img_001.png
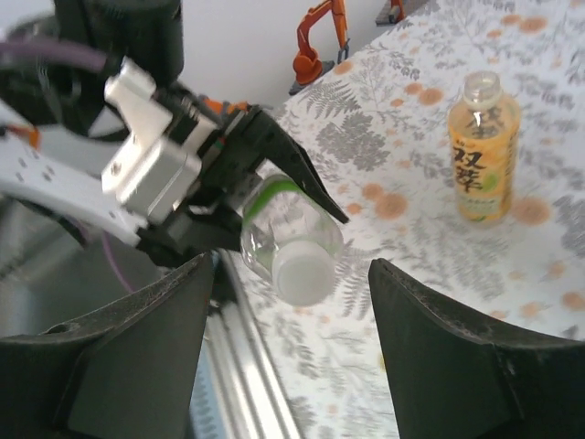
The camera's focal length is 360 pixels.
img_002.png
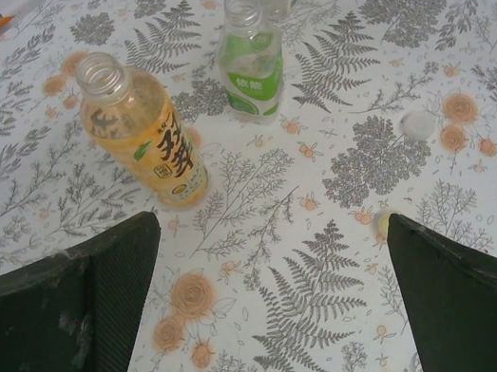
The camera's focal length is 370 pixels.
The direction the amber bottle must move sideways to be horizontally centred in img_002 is right.
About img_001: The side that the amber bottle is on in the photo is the right.
